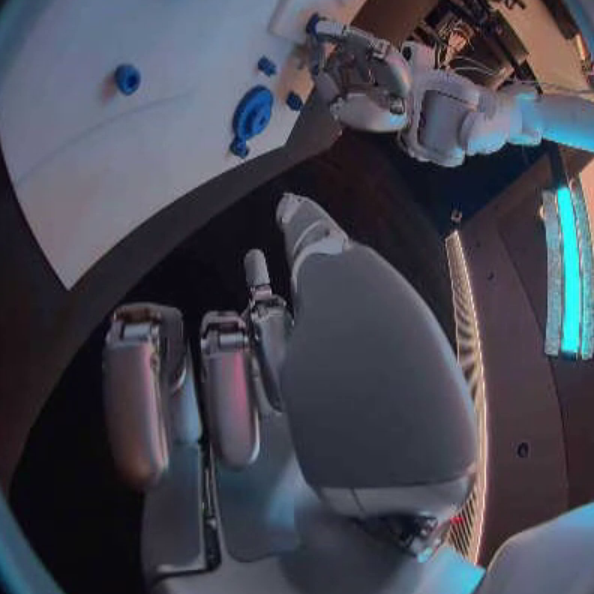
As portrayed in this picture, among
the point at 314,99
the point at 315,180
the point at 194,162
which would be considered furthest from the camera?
the point at 315,180

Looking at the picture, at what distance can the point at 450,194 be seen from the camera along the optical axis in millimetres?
1986

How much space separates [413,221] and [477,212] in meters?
1.164

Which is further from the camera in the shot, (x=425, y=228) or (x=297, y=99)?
(x=425, y=228)

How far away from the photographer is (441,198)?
2058mm

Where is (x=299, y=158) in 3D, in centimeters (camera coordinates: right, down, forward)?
(0.2, -31.5, 52.2)

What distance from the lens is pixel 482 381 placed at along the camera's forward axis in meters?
1.020

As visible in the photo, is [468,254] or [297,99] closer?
[297,99]

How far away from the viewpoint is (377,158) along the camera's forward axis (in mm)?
1960

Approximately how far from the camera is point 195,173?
0.210 metres

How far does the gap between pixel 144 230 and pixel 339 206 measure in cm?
128.9

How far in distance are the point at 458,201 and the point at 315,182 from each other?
6.934 ft

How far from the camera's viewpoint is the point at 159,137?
0.131m

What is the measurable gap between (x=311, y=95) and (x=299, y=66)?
0.114 metres

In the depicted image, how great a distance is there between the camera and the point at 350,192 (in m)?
1.438

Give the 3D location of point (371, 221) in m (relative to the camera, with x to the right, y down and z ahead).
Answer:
(0.565, -0.467, 1.436)

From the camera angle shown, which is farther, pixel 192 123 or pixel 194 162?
pixel 194 162

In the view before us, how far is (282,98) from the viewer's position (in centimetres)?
24.0

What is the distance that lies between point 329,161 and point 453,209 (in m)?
1.873

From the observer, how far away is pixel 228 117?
189 mm

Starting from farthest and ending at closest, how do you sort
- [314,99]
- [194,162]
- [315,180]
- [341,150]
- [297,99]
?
[341,150]
[315,180]
[314,99]
[297,99]
[194,162]

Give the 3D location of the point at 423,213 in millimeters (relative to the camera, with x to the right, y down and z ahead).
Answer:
(1545, -822, 2088)

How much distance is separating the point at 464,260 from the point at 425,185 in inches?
36.07
